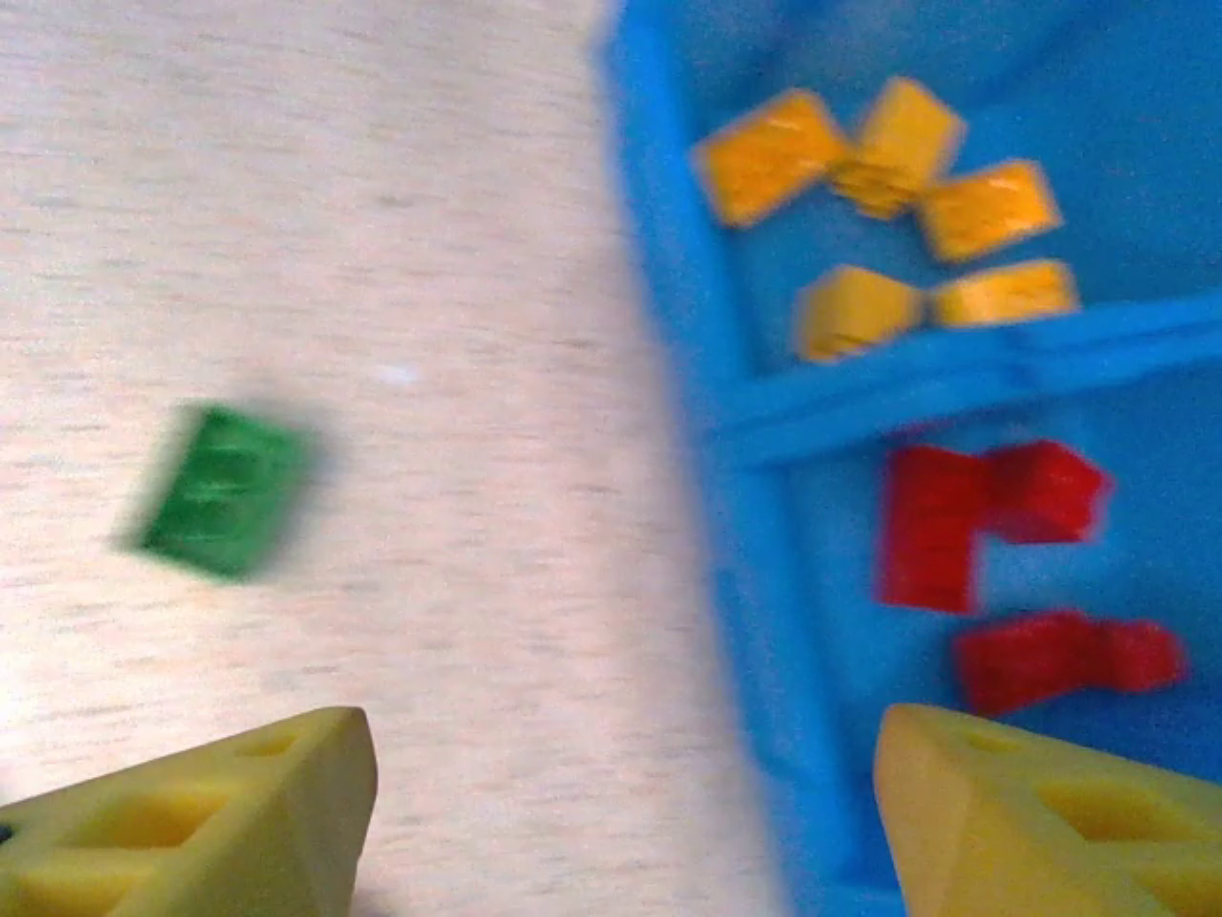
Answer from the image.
[INFO] the red lego at 1045,491 grasp width: 4.6 centimetres.
[INFO] breadth of the green brick at 218,516: 3.6 centimetres.
[INFO] the red lego at 1045,491 or the green brick at 218,516 farther away: The red lego.
